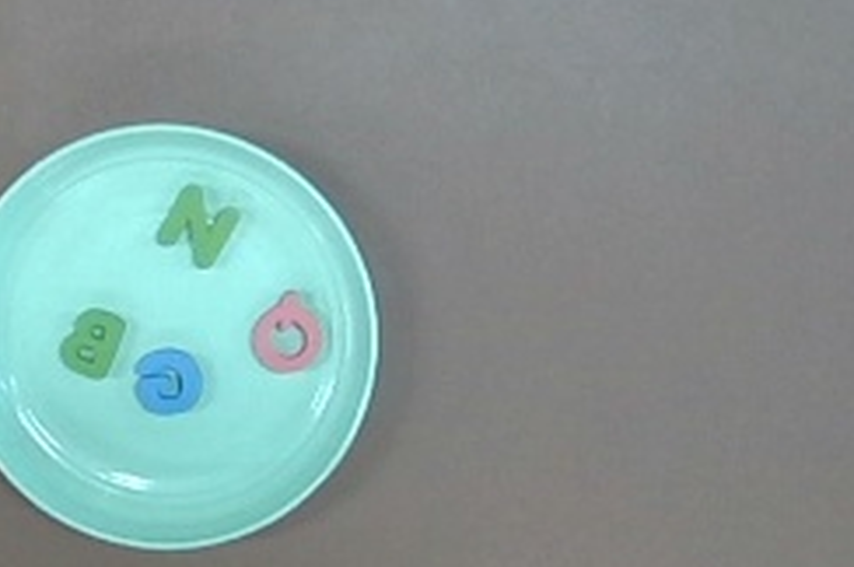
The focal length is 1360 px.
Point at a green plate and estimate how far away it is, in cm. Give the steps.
Pixel: (169, 351)
Endpoints: (164, 127), (164, 547)
Size in the image = 547 − 127 = 420 px
Physical size ≈ 19.7 cm
Depth = focal length × physical size / size in the image = 1360 × 19.7 / 420 = 63.8 cm
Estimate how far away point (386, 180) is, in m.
0.640
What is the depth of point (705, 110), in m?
0.631
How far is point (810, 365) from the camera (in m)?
0.654
